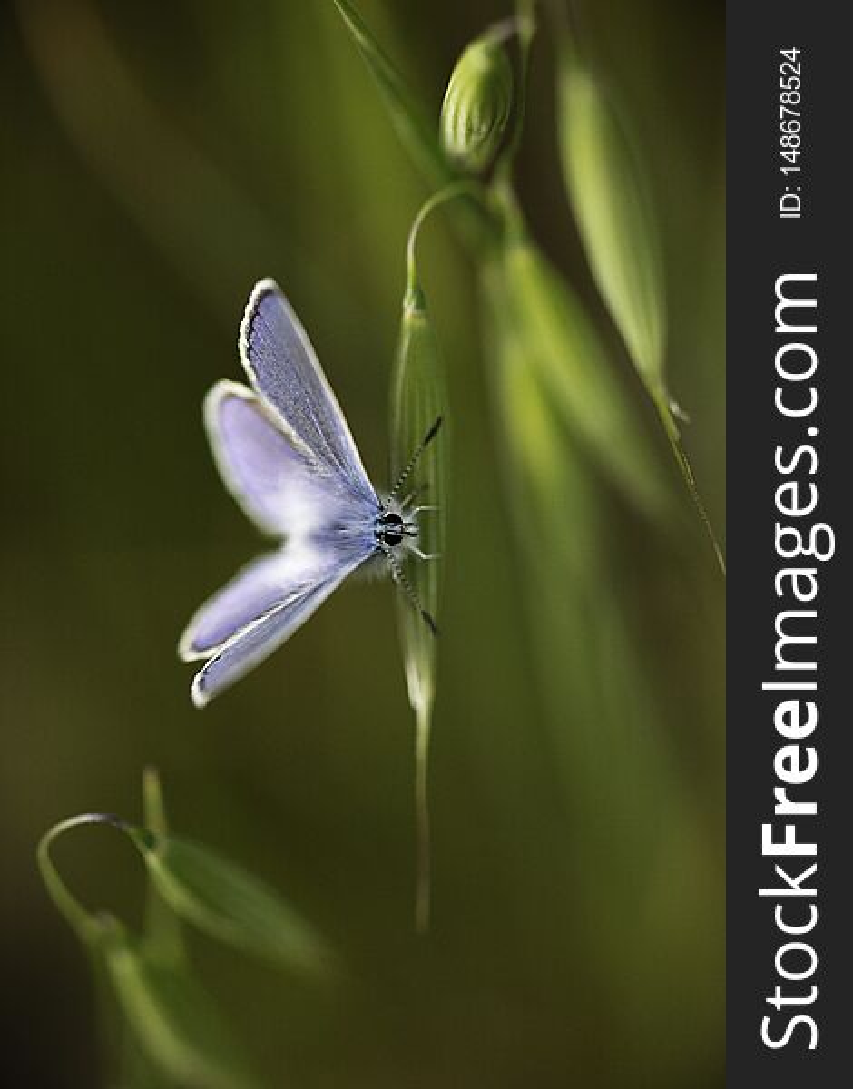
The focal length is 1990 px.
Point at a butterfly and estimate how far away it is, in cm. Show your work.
Location: (291, 498)
Opposite edges: (265, 657), (273, 280)
Span in the image = sqrt((273 - 265)^2 + (657 - 280)^2) = 377 px
Physical span: about 2.4 cm
Depth = focal length * physical span / span in the image = 1990 * 2.4 / 377 = 12.7 cm
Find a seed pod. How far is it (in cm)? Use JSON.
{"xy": [476, 106], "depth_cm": 11.9}
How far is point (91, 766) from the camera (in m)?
0.175
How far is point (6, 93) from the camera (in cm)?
17.3
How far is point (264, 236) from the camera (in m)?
0.166
